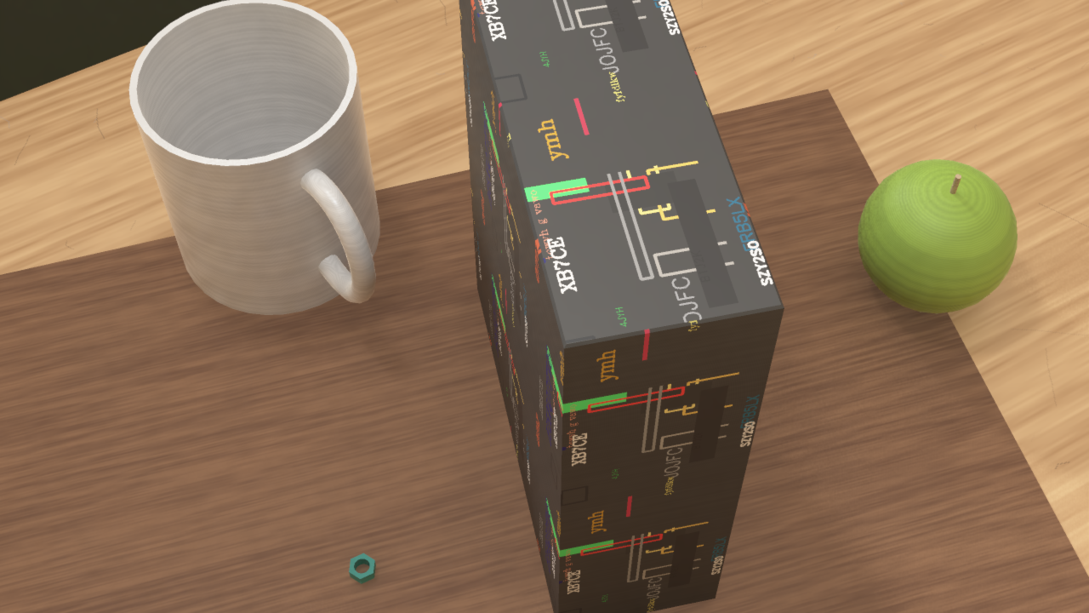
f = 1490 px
Work out how far the spot at pixel (x=189, y=48) is from the camera's viewpoint.
A. 117.0 cm
B. 63.2 cm
B.
So which is further, the spot at pixel (x=577, y=160) or the nut at (x=359, y=561)?
A. the spot at pixel (x=577, y=160)
B. the nut at (x=359, y=561)
B.
Straight-line distance, the nut at (x=359, y=561) to the mug at (x=252, y=109)?
A. 3.1 cm
B. 21.7 cm
C. 11.3 cm
D. 5.9 cm
B.
Would you say the mug at (x=252, y=109) lies more than 120 cm from where the camera is?
A. No
B. Yes
A.
Along the viewing direction, how far away is the spot at pixel (x=902, y=178)?
A. 63.4 cm
B. 38.2 cm
C. 105.5 cm
D. 23.0 cm
A.
